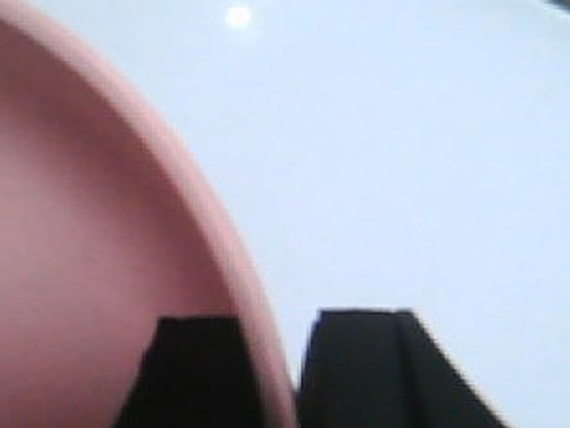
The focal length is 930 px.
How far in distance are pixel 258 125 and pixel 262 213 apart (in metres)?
0.07

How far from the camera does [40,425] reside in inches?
6.20

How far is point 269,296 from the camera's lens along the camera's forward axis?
0.45 metres

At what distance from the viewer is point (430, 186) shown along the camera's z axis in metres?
0.52

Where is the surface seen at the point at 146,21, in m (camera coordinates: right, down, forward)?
(-0.089, -0.123, 0.589)

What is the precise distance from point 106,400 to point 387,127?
0.41m

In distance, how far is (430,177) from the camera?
0.53 metres

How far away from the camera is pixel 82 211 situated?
149mm

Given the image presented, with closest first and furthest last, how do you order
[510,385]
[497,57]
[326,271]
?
[510,385] < [326,271] < [497,57]

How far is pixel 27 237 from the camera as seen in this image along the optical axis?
152 mm

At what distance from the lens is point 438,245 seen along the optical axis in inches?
19.23

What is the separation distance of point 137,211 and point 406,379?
0.06 metres

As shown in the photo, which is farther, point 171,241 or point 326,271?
point 326,271

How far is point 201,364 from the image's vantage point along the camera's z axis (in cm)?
10.1

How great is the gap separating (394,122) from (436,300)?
0.444 feet

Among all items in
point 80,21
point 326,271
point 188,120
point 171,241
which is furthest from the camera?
point 80,21

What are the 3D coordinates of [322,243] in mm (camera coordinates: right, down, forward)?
(19, 15, 476)

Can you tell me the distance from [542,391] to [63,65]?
0.35m

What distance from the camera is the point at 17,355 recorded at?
0.16 m

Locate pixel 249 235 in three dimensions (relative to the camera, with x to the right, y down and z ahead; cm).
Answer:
(-1.8, 1.1, 47.1)

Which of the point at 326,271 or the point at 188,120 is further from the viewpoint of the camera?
the point at 188,120

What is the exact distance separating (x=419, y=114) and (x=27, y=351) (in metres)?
0.43

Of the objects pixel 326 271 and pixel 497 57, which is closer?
pixel 326 271
